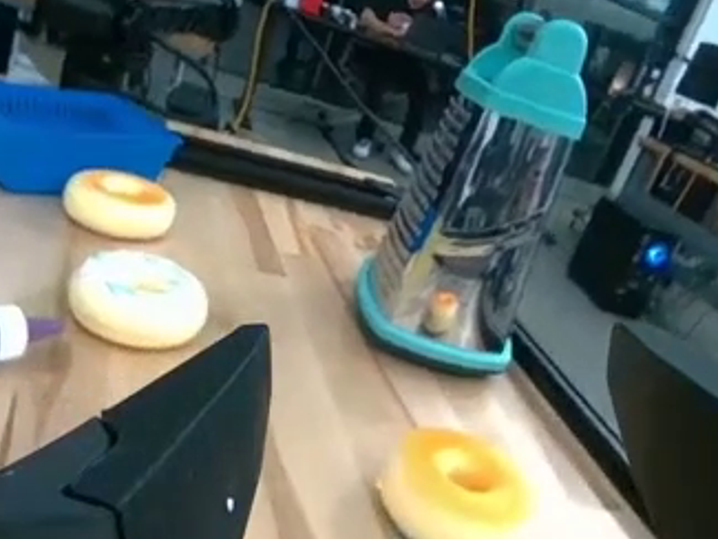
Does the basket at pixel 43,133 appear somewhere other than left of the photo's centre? No.
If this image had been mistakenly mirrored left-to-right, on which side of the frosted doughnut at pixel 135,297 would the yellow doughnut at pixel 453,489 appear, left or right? Left.
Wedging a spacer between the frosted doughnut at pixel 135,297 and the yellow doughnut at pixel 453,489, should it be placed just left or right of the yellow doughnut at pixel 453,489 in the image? Left.
